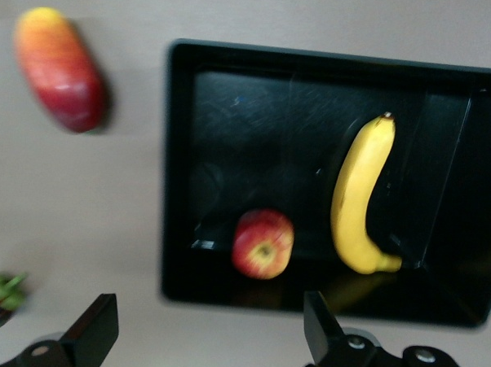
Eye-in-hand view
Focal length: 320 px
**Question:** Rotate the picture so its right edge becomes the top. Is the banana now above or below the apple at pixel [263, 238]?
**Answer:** above

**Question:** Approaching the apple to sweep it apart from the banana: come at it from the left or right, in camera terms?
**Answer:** right

